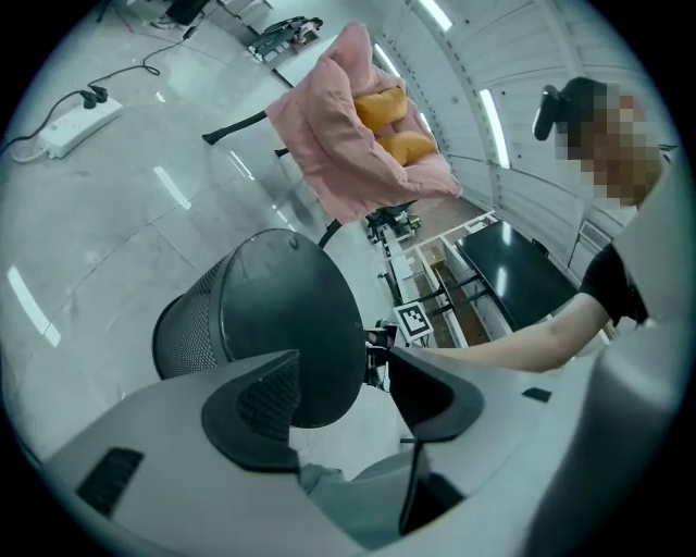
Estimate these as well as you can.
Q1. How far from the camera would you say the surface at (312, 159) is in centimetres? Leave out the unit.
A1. 40.8

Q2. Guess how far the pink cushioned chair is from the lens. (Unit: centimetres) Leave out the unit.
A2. 35.0

